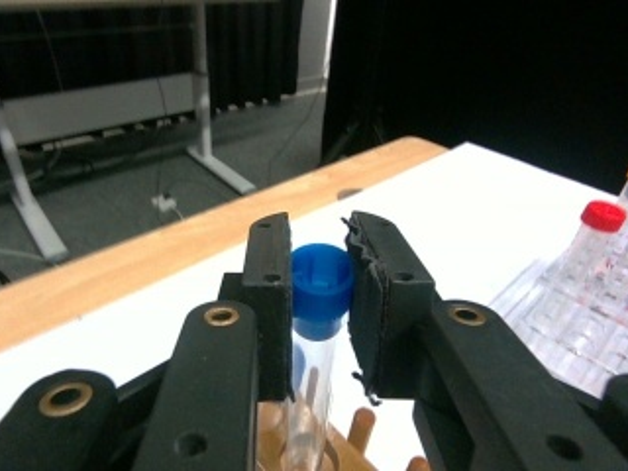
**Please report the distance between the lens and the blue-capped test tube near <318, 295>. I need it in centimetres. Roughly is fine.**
Approx. 9 centimetres

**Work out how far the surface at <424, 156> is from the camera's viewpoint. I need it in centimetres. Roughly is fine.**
Approx. 68 centimetres

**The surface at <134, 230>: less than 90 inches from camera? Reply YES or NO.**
YES

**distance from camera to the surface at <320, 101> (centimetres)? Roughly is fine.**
Approx. 278 centimetres

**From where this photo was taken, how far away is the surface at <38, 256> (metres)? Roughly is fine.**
Approx. 1.30 metres

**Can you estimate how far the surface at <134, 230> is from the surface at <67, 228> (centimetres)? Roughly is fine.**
Approx. 24 centimetres

